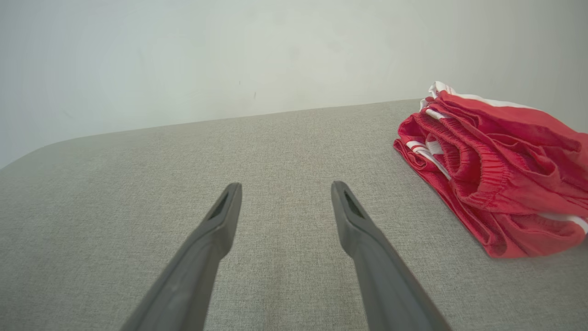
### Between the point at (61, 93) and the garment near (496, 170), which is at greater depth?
The point at (61, 93).

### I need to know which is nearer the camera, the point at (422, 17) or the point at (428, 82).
The point at (422, 17).

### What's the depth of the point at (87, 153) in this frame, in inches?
It's 15.5 inches away.

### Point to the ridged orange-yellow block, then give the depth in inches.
I can't tell, because I don't see any ridged orange-yellow block.

